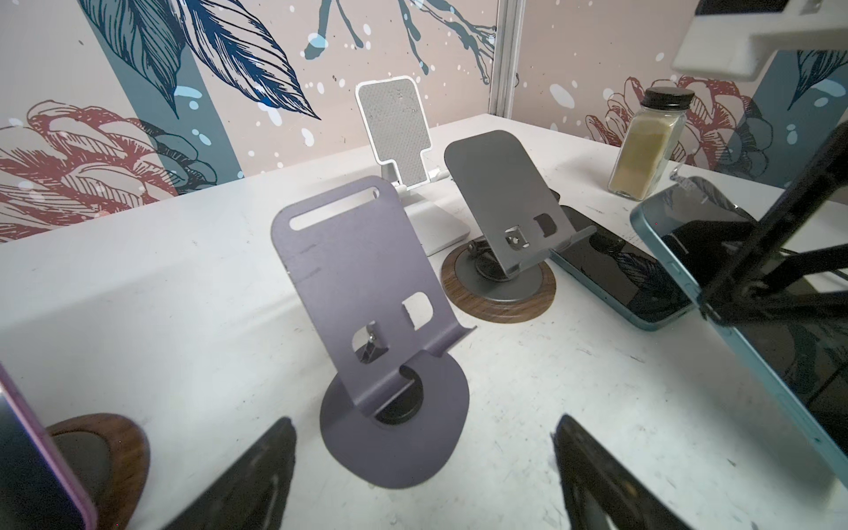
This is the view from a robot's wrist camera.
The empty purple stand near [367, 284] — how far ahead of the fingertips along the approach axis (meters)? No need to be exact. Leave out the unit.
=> 0.05
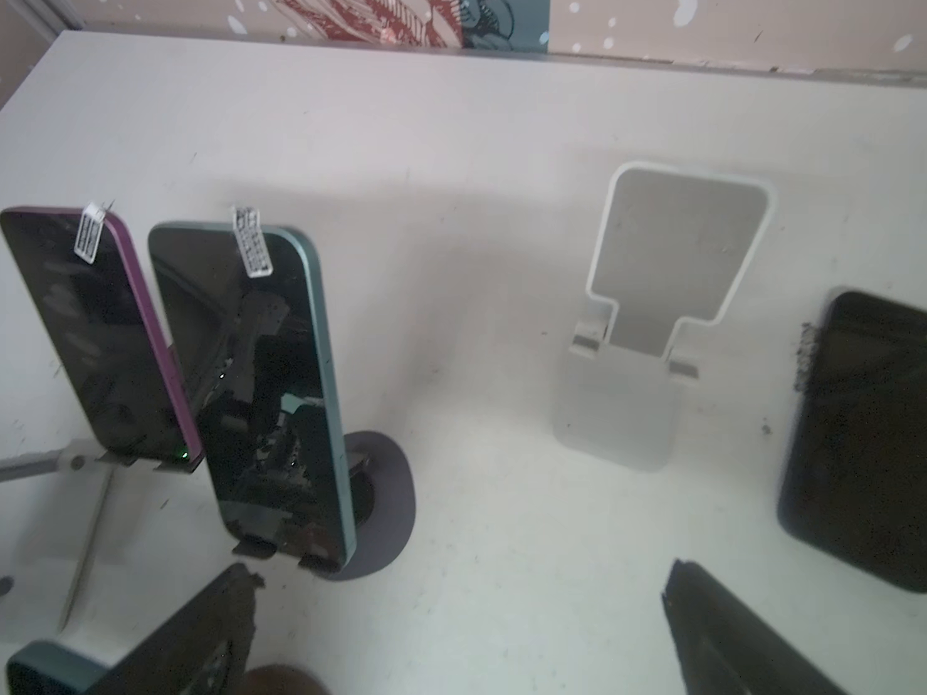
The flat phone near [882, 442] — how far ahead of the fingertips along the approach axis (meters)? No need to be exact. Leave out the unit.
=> 0.13
